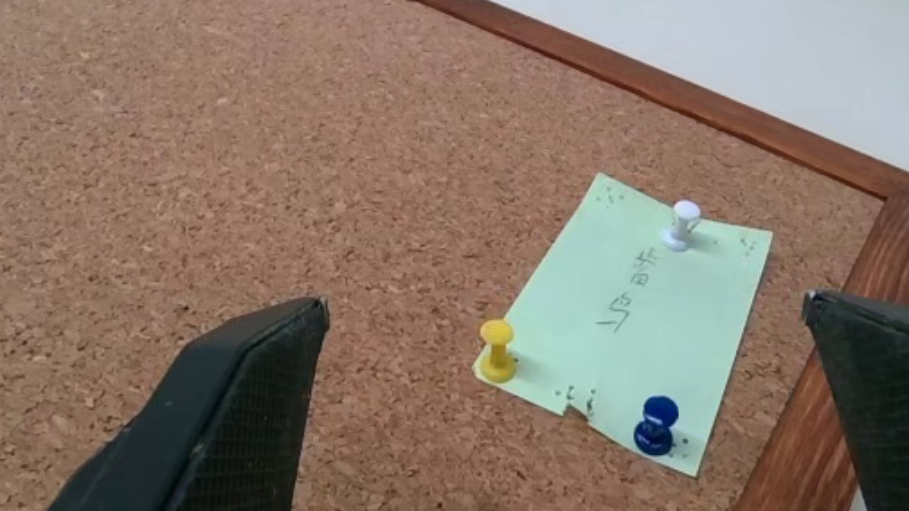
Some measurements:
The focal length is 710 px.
<question>Find the true width of the green note.</question>
<answer>5.0 centimeters</answer>
<question>Estimate the camera's range to the green note.</question>
<answer>16.5 centimeters</answer>
